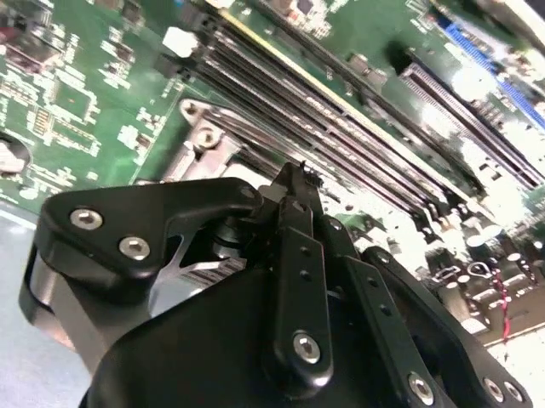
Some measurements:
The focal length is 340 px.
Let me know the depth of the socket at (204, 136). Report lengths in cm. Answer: 15
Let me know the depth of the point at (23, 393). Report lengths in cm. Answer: 29
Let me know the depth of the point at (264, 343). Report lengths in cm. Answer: 7
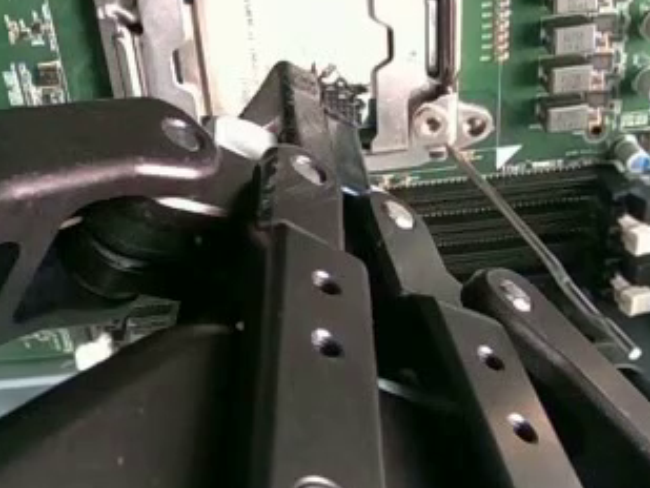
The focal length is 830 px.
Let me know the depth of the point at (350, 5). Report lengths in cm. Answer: 19
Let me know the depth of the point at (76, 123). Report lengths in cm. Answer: 10
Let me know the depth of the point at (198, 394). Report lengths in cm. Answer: 8
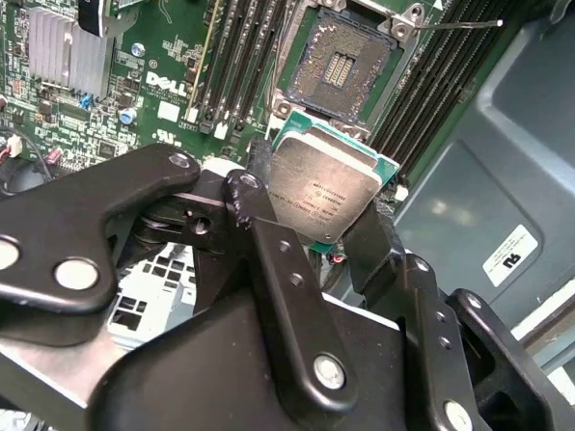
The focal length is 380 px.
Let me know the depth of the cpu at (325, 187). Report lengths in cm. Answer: 15
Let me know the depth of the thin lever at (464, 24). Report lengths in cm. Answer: 19
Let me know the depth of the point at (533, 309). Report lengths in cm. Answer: 16
